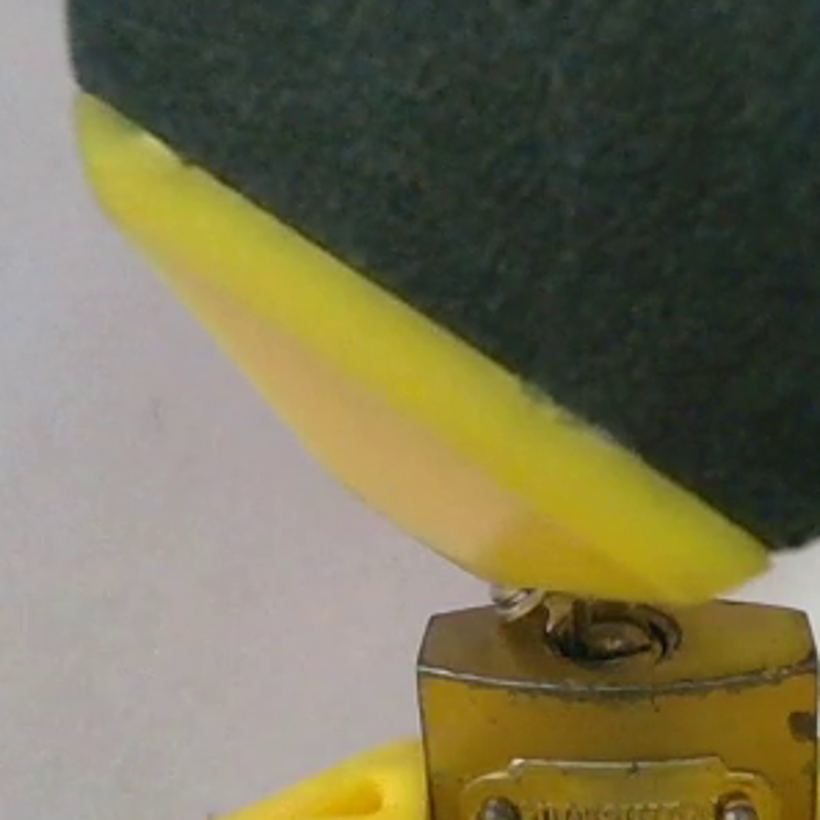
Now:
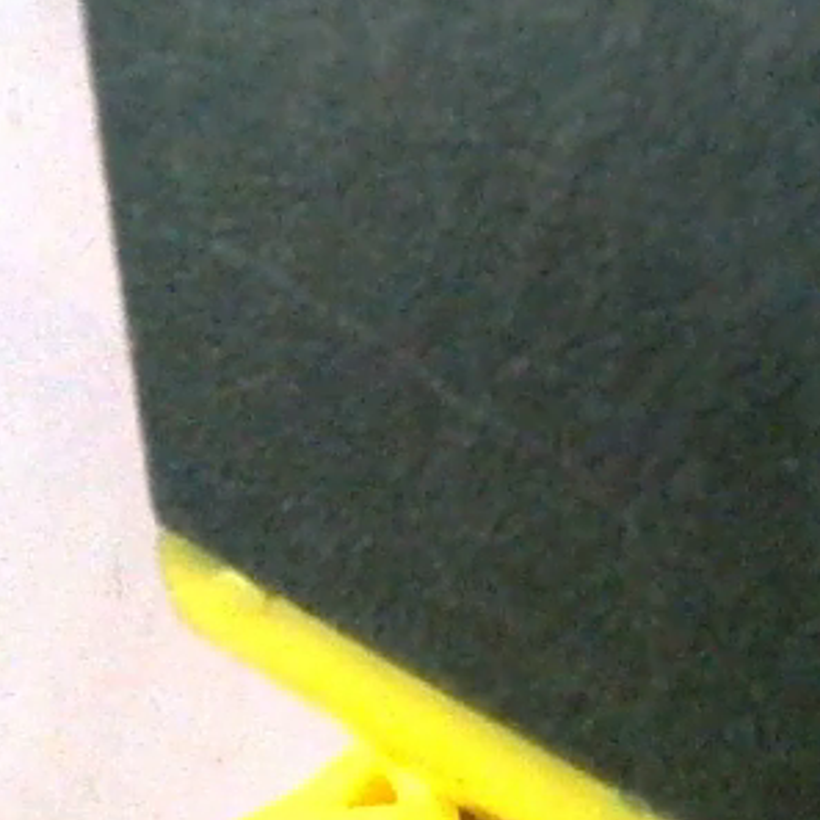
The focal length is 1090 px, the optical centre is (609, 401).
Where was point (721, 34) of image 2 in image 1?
out of view
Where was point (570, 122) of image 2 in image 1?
out of view
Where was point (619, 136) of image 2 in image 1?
out of view
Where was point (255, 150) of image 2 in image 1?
out of view
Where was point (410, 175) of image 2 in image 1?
out of view
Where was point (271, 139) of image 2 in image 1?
out of view
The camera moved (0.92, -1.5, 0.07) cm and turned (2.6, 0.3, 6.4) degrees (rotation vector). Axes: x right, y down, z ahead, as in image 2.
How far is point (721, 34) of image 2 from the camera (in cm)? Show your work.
Same point in image 1: out of view, so can't triangulate
Estimated depth ≈ 3.3 cm
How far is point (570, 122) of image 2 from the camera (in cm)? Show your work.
Same point in image 1: out of view, so can't triangulate
Estimated depth ≈ 3.5 cm
